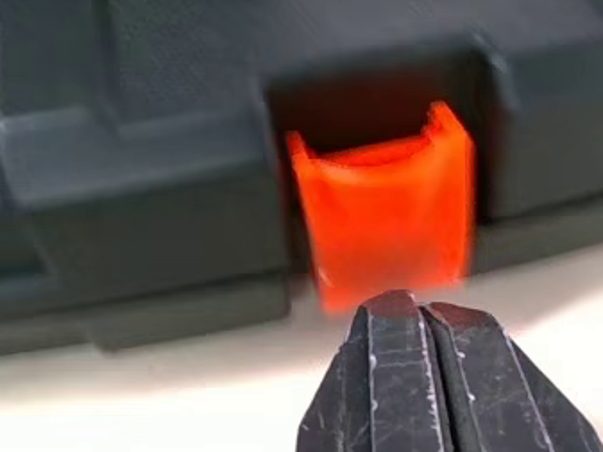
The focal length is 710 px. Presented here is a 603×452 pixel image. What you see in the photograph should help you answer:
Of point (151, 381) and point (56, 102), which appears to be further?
point (151, 381)

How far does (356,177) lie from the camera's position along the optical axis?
103 millimetres

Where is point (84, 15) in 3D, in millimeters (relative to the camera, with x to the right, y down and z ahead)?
(-31, -30, 109)

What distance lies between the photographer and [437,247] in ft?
0.391

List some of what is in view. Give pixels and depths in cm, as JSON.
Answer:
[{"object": "orange latch", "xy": [382, 222], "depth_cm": 11.0}]

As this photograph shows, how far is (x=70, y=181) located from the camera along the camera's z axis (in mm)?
98

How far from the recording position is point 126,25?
0.108 metres

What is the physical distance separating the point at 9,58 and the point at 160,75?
22 mm

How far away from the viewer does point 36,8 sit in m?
0.111

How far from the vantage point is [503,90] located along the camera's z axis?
0.329ft

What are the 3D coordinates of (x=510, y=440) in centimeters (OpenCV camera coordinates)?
(1.9, 1.9, 6.2)

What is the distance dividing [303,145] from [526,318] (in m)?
0.070

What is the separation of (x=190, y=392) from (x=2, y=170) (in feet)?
0.201

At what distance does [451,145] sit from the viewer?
0.104 m

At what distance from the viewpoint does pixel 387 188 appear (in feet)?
0.344

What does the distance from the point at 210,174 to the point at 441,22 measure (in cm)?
4.0

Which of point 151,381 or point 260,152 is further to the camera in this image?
point 151,381
